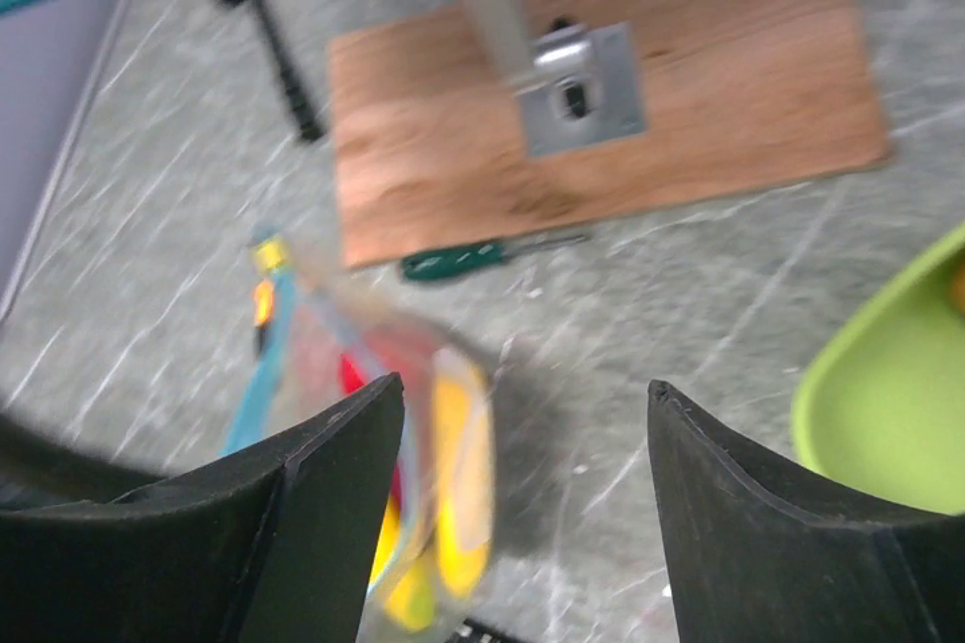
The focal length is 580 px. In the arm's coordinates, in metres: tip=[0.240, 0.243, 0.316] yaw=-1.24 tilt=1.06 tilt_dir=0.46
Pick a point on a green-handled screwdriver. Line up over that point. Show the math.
Green-handled screwdriver: pixel (440, 264)
Where the gripper would land: (632, 410)
Offset right in the image ≈ -0.148 m
Offset up in the image ≈ 0.116 m
Image right, in the arm's axes = (cos(yaw), sin(yaw)) = (cos(-1.24), sin(-1.24)) = (0.325, -0.946)
Image up, in the arm's axes = (-sin(yaw), cos(yaw)) = (0.946, 0.325)
Move = offset right × image right + offset up × image up = -0.148 × (0.325, -0.946) + 0.116 × (0.946, 0.325) = (0.062, 0.178) m
Target = tip + move = (0.240, 0.243) + (0.062, 0.178) = (0.302, 0.421) m
Distance to move = √(0.062² + 0.178²) = 0.188 m
Lined up to begin with (within 0.02 m)? 0.188 ≥ 0.02, so no
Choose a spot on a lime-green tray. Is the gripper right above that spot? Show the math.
Lime-green tray: pixel (949, 414)
Where the gripper would land: (632, 410)
Offset right in the image ≈ 0.216 m
Offset up in the image ≈ -0.005 m
Image right, in the arm's axes = (cos(yaw), sin(yaw)) = (cos(-1.24), sin(-1.24)) = (0.325, -0.946)
Image up, in the arm's axes = (-sin(yaw), cos(yaw)) = (0.946, 0.325)
Move = offset right × image right + offset up × image up = 0.216 × (0.325, -0.946) + (-0.005) × (0.946, 0.325) = (0.065, -0.206) m
Target = tip + move = (0.240, 0.243) + (0.065, -0.206) = (0.305, 0.037) m
Distance to move = √(0.065² + (-0.206)²) = 0.216 m
Lined up (within 0.02 m)? 0.216 ≥ 0.02, so no
